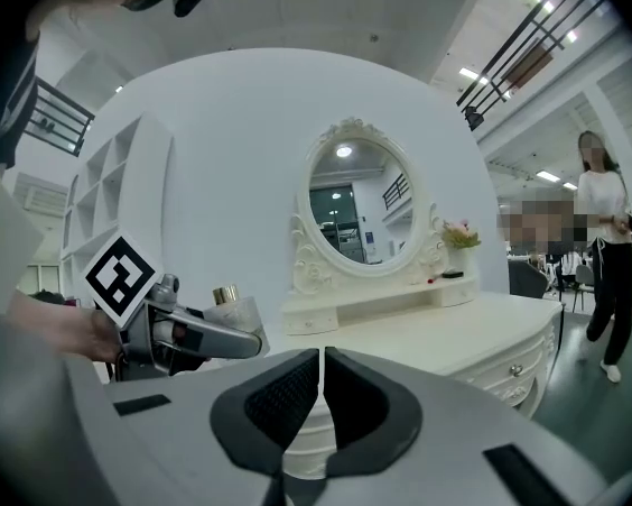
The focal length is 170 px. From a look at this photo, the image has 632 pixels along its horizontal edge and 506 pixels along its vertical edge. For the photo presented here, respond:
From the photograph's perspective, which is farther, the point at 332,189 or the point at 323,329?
the point at 332,189

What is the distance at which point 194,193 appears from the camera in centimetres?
71.0

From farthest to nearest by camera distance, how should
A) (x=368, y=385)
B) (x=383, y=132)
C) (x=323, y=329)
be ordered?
(x=383, y=132) > (x=323, y=329) > (x=368, y=385)

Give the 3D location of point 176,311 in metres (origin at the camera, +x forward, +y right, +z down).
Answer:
(0.128, -0.132, 0.053)

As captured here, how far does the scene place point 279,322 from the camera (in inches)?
25.68

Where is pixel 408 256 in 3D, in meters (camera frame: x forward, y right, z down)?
(0.611, 0.360, 0.010)

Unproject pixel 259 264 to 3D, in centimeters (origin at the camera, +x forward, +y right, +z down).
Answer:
(67.3, -23.1, 4.4)

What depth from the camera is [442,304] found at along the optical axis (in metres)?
0.500

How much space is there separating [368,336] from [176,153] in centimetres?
127.1

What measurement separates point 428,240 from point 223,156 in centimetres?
100.5

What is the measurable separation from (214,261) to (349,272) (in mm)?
572

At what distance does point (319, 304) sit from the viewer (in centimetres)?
52.0

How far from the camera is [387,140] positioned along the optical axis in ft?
2.143

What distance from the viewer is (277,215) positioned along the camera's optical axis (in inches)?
26.85

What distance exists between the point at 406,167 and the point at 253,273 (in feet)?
2.628

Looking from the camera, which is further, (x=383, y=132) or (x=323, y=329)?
(x=383, y=132)

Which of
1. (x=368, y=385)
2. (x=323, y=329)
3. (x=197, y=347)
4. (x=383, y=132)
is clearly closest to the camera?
(x=368, y=385)

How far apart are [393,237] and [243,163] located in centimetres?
74.7

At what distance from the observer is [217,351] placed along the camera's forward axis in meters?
0.136

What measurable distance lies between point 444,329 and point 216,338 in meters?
0.498

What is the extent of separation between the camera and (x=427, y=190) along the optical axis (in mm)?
651

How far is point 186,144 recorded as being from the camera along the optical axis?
0.736 m

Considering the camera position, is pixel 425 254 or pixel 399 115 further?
pixel 399 115
